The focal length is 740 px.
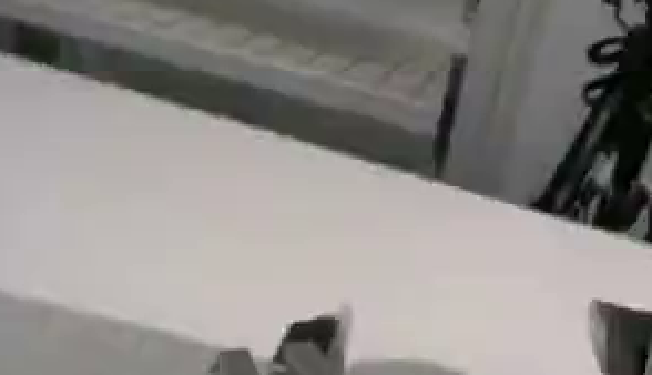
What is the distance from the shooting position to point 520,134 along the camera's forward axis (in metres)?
1.448

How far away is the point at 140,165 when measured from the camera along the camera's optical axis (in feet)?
1.892

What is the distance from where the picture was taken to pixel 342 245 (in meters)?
0.501

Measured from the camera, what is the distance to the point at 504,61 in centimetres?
126.8

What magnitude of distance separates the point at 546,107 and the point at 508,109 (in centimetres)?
9.2

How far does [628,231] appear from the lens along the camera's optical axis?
1.015 m

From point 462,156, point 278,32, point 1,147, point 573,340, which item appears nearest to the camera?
point 573,340

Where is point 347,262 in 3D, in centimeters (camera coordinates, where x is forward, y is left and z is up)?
(47.9, -1.5, -4.8)

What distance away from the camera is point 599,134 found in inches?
39.18

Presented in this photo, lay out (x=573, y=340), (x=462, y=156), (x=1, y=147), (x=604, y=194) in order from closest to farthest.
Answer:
(x=573, y=340) → (x=1, y=147) → (x=604, y=194) → (x=462, y=156)

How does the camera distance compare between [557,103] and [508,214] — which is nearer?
[508,214]

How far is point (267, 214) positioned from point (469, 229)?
150 millimetres

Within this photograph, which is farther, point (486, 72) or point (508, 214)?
point (486, 72)

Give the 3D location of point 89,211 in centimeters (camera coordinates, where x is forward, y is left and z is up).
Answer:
(50.7, 14.9, -1.5)

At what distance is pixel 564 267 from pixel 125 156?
0.338 meters

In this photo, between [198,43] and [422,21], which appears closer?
[198,43]

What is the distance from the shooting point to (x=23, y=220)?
0.486 meters

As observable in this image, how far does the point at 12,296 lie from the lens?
0.412m

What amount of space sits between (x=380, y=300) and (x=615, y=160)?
0.625m

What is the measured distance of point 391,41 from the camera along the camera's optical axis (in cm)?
128.8

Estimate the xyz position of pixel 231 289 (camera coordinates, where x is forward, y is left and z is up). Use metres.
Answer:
(0.443, 0.052, -0.059)

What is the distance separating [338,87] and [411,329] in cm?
64.8

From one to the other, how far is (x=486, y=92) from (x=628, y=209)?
41.4 centimetres
